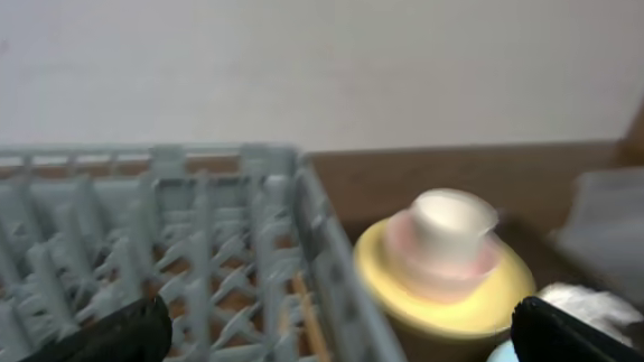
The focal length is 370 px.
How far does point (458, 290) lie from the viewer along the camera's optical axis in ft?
1.13

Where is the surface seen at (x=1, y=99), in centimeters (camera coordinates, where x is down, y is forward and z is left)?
(-10.7, 49.6, 42.0)

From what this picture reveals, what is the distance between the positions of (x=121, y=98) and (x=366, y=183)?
38.2 cm

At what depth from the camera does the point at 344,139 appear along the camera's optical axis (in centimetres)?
67.3

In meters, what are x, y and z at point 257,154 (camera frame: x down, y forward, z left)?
(-0.032, 0.434, 0.076)

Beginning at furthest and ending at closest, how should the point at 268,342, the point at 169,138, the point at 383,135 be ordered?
the point at 383,135
the point at 169,138
the point at 268,342

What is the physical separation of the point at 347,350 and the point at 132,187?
0.31 meters

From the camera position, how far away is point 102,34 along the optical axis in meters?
0.50

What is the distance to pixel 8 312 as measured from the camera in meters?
0.23

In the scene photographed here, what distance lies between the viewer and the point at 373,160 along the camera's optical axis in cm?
65.2

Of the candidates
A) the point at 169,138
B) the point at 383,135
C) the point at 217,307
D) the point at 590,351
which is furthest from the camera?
the point at 383,135

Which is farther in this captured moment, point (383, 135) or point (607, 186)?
point (383, 135)

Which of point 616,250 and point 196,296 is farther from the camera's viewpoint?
point 616,250

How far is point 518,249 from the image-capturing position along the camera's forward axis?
17.51 inches

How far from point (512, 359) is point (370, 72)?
488 mm

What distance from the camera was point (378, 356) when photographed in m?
0.20

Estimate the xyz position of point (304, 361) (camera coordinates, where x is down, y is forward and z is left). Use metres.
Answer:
(0.140, 0.279, 0.014)

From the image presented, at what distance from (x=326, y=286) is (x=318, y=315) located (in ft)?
0.11

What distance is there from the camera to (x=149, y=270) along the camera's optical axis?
1.146 ft

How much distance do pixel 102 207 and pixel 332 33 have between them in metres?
0.41

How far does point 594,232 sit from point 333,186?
13.53 inches

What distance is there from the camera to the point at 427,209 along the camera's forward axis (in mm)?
369

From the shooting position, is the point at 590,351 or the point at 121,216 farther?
the point at 121,216
